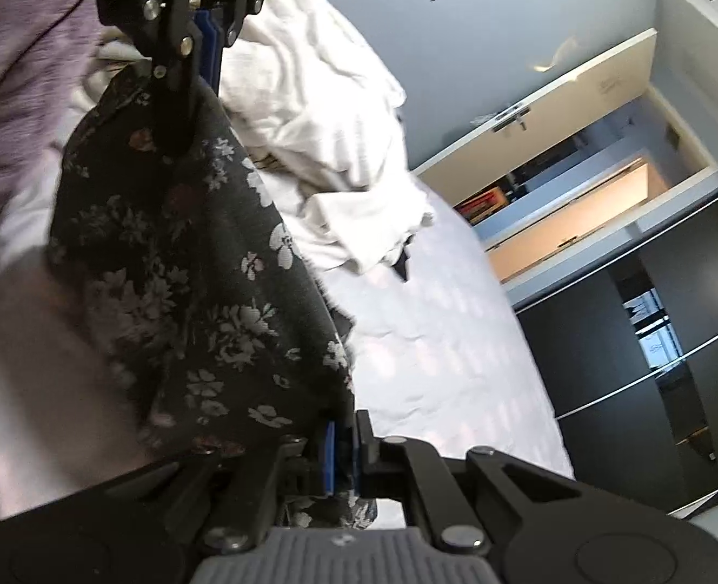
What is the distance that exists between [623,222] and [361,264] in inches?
89.26

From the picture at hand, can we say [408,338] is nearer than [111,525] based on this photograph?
No

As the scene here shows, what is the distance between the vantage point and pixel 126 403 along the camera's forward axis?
0.26 meters

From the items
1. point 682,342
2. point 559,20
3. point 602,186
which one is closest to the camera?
point 559,20

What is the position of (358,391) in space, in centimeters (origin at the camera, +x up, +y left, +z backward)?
(-12.6, 0.1, -50.5)

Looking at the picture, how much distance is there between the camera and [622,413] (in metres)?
1.96

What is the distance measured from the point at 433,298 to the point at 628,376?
188.1 cm

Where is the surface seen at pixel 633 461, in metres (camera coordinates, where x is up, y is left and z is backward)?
(-0.970, -1.659, -1.841)

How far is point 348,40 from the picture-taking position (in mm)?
554

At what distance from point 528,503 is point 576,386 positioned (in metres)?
2.52

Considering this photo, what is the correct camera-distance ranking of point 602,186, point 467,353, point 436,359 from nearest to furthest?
point 436,359, point 467,353, point 602,186

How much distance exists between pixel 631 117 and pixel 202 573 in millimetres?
4366

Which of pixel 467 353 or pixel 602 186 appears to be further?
pixel 602 186

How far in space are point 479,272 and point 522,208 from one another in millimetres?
2488

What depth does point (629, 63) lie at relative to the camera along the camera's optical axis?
176.3 cm

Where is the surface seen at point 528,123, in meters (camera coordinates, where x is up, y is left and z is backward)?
(1.019, -1.010, -2.117)

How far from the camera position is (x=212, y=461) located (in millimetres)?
79

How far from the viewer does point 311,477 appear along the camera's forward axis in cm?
8.9

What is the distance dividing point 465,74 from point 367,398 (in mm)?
1896

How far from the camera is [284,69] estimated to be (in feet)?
1.36

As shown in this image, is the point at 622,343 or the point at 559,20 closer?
the point at 559,20

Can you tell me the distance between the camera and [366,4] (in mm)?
1388

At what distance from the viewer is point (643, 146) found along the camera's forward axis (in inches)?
115.59
